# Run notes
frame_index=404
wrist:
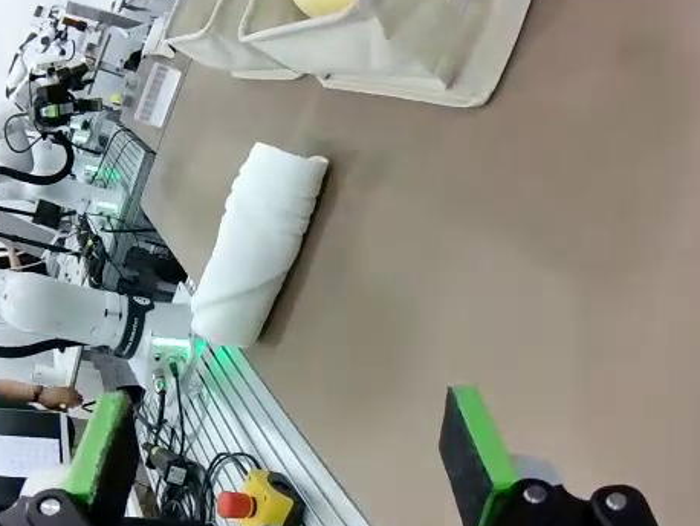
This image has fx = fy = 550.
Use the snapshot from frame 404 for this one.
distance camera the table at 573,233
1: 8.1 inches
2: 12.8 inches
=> 2
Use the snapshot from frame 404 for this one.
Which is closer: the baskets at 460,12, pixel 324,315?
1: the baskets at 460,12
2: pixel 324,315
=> 1
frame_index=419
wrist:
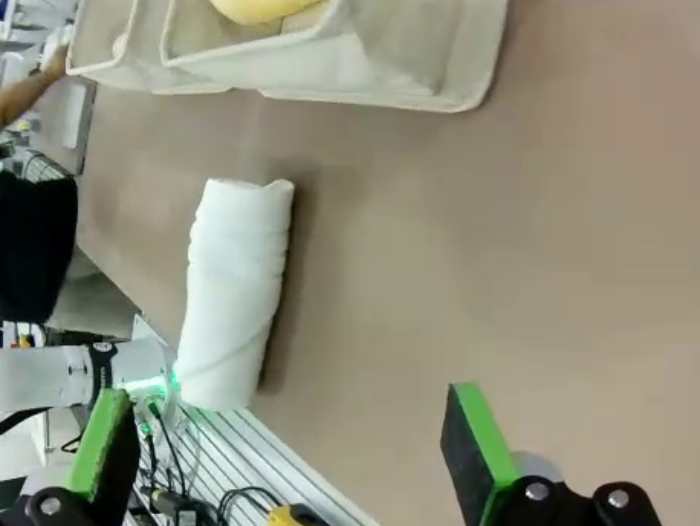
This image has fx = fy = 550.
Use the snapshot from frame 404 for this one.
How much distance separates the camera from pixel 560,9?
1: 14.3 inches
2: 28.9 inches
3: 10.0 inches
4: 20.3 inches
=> 1
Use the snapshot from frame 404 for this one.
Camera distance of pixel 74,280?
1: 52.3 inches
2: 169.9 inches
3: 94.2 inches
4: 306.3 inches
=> 3
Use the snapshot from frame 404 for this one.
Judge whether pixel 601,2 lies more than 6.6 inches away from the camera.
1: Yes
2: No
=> 1
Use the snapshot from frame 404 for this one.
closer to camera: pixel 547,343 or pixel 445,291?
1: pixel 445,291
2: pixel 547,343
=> 2
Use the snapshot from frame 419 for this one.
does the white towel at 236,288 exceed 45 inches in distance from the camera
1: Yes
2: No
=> 2
